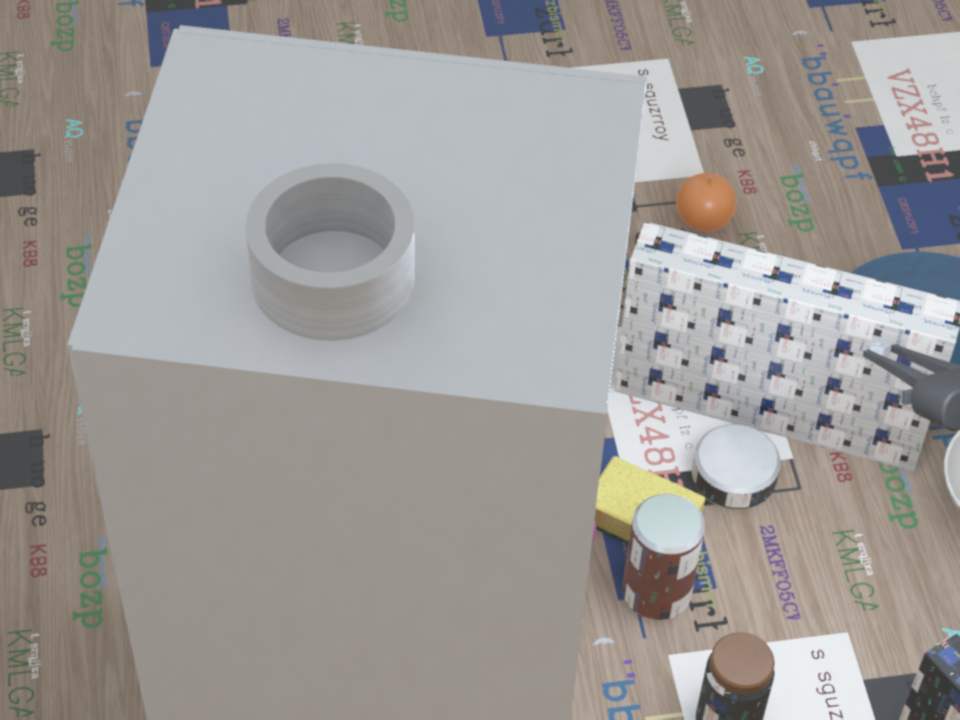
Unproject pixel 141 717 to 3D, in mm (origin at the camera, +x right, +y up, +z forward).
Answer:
(-307, -324, 1847)

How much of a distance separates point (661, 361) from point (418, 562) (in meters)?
0.76

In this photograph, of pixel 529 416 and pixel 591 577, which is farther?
pixel 591 577

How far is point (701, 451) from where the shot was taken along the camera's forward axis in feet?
6.58

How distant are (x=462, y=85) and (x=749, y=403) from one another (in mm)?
792

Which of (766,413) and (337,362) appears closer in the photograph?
(337,362)

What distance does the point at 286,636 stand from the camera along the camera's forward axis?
1.41 m

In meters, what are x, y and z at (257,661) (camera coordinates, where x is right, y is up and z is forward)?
(-0.157, -0.213, 1.442)

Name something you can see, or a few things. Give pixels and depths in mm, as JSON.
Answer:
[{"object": "can", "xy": [736, 466], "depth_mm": 1996}, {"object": "box", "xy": [776, 343], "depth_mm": 1959}]

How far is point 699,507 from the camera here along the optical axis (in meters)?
1.96

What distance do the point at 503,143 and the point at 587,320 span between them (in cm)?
15.4

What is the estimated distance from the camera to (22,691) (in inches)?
73.28

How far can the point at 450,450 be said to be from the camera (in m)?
1.22

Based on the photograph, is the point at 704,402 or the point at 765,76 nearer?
the point at 704,402

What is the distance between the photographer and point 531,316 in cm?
121.2

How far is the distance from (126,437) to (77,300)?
36.85 inches

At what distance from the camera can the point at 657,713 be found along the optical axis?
1.86m

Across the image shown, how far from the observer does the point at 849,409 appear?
199.9 centimetres
